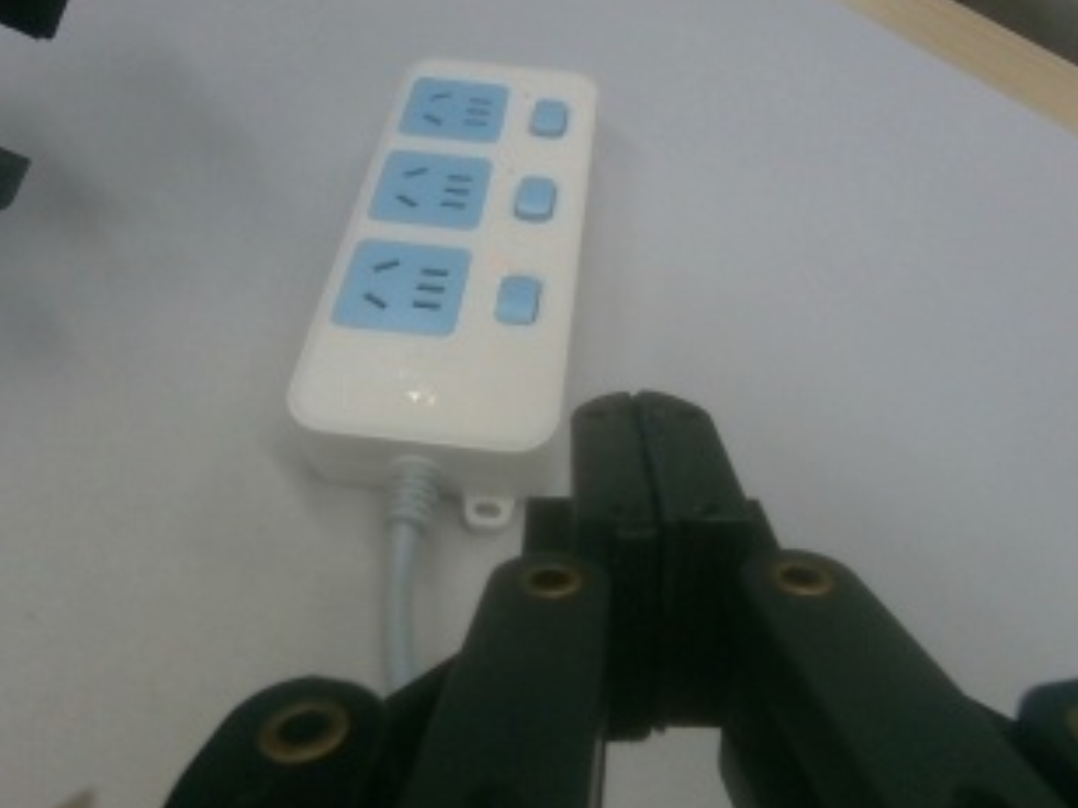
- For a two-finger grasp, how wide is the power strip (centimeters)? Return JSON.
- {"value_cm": 6.8}
